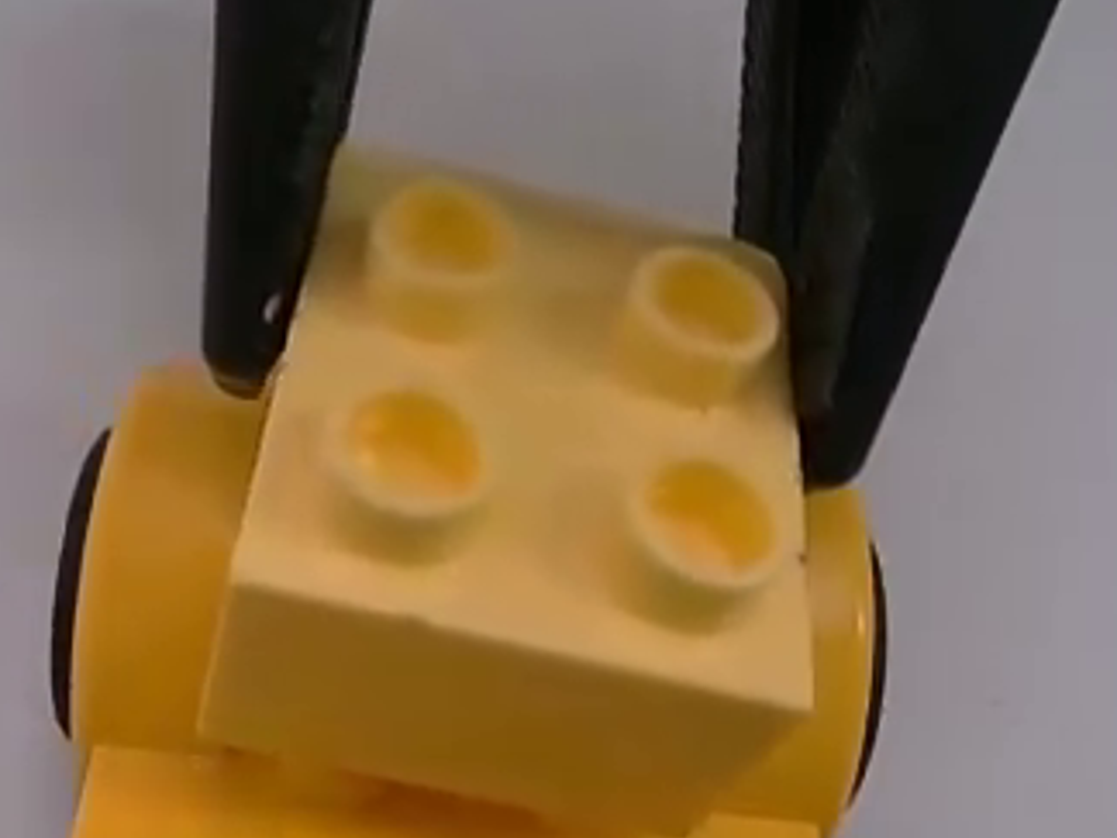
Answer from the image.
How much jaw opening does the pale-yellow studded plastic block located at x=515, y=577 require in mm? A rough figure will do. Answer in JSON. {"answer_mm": 32}
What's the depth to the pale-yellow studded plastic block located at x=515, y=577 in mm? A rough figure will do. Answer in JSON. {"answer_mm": 77}
